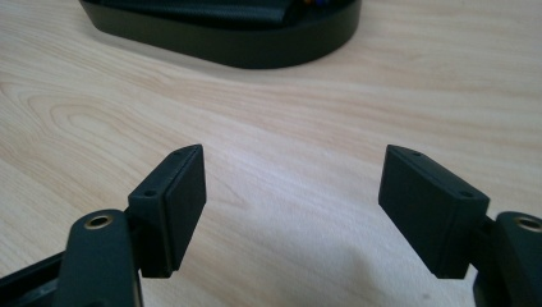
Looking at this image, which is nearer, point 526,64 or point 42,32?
point 526,64

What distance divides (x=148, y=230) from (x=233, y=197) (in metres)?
0.076

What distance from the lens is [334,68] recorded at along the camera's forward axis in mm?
202

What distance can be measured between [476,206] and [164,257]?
0.255 ft

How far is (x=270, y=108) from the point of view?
0.183 metres

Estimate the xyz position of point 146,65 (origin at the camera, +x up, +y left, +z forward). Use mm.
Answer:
(72, 102, 228)

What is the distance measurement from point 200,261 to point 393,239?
0.284ft

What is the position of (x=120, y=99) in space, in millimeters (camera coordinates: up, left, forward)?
(40, 110, 204)

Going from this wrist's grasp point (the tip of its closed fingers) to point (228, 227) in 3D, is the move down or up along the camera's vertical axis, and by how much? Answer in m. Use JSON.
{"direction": "down", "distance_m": 0.029}

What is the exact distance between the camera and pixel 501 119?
159mm

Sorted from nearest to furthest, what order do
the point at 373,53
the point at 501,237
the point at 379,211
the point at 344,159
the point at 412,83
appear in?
the point at 501,237 → the point at 379,211 → the point at 344,159 → the point at 412,83 → the point at 373,53

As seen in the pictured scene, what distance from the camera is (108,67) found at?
0.233 metres

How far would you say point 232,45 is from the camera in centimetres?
19.8

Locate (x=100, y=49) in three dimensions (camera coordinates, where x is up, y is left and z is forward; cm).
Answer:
(9.5, 15.6, 25.2)

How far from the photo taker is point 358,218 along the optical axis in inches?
5.13

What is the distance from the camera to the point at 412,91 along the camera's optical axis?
179 mm

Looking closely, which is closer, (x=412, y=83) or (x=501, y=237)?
(x=501, y=237)

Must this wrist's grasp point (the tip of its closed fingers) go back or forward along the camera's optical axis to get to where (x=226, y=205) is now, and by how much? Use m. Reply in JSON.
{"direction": "forward", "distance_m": 0.028}

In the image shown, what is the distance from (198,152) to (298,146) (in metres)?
0.077

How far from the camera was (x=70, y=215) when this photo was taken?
146 mm

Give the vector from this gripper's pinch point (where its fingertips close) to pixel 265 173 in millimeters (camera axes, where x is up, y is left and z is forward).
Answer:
(-4, 12, 39)

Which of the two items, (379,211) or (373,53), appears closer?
(379,211)

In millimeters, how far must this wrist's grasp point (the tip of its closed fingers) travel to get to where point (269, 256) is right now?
42

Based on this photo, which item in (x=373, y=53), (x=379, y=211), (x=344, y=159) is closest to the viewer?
(x=379, y=211)

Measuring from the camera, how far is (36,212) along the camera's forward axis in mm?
149

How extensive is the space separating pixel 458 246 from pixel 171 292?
108mm

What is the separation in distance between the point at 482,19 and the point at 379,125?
0.507ft
